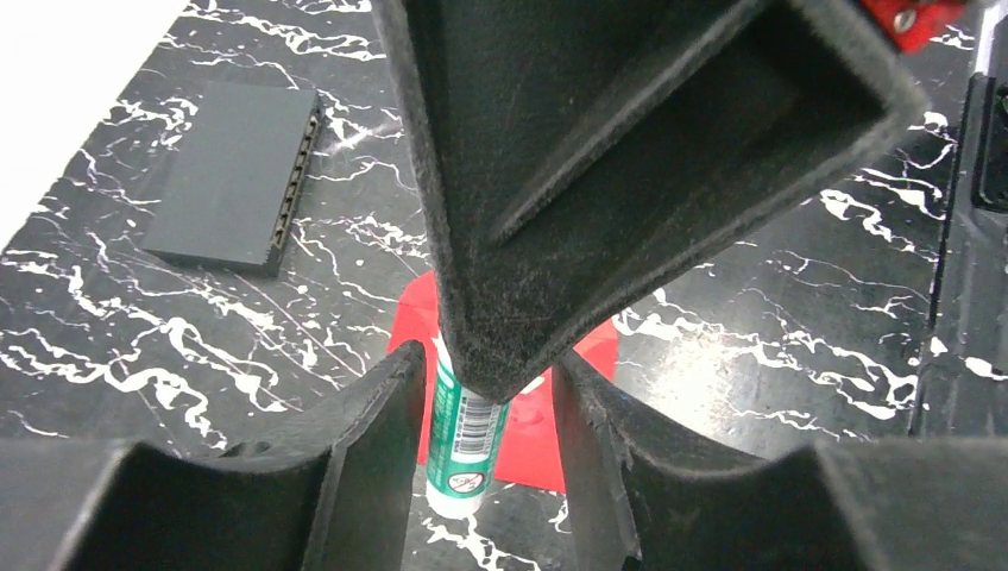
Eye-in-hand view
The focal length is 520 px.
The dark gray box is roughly 4.1 in across.
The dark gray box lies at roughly 15.9 in from the camera.
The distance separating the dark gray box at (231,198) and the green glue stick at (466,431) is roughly 14.3 in.
